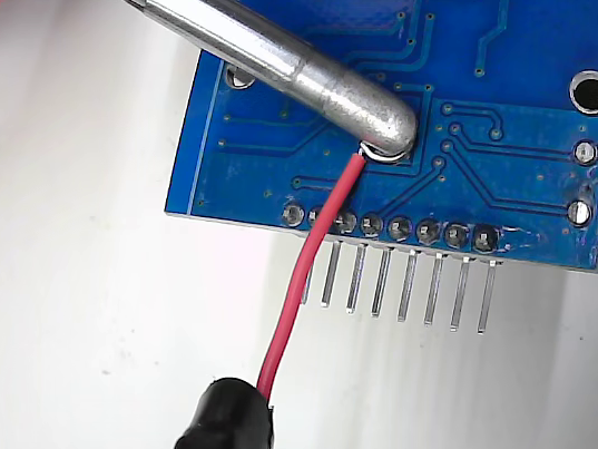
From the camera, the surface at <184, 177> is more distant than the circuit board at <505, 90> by 23 mm.
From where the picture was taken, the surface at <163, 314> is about 251 mm away.
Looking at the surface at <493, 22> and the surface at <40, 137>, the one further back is the surface at <40, 137>.
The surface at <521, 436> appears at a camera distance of 195 mm.
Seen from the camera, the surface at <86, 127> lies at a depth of 283 mm.
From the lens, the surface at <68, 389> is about 263 mm away.
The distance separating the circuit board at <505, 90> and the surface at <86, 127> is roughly 190 mm.
